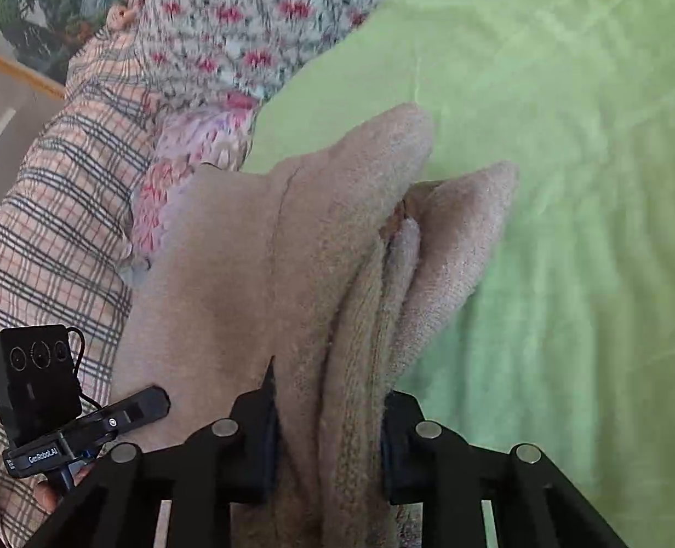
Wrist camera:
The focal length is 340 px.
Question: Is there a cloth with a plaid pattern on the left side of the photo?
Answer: Yes, there is.

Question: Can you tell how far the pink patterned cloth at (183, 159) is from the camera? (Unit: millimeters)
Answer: 583 millimeters

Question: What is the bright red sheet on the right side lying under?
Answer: The sheet there is light green, not red.

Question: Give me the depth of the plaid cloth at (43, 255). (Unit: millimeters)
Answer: 464 millimeters

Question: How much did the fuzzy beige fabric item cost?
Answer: The photo can't tell its price.

